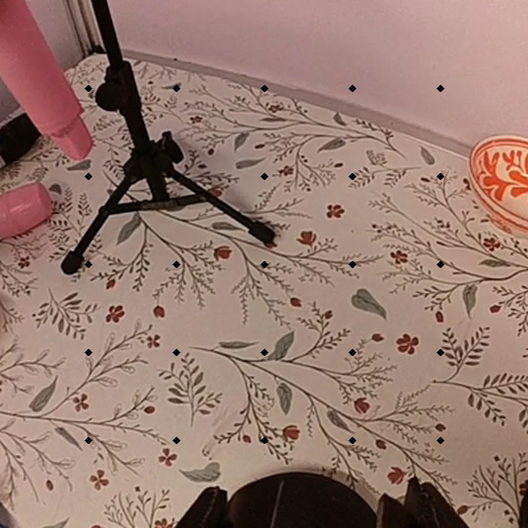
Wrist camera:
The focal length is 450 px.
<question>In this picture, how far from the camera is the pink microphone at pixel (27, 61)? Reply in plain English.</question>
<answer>Measured from the camera, the pink microphone at pixel (27, 61) is 19 cm away.</answer>
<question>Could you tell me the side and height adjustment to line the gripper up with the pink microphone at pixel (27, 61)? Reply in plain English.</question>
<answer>In the plane normal to the approach direction, the tool must move to align with the pink microphone at pixel (27, 61) by 15 cm to the left and 11 cm up.</answer>
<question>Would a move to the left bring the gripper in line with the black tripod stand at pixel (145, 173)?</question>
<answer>yes</answer>
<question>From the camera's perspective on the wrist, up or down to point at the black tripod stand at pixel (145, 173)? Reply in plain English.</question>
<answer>In the camera picture, the jaws need to travel toward the black tripod stand at pixel (145, 173) by going up.</answer>
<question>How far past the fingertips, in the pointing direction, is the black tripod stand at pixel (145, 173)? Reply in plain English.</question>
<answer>Along where the gripper points, the separation between its tips and the black tripod stand at pixel (145, 173) is 29 cm.</answer>
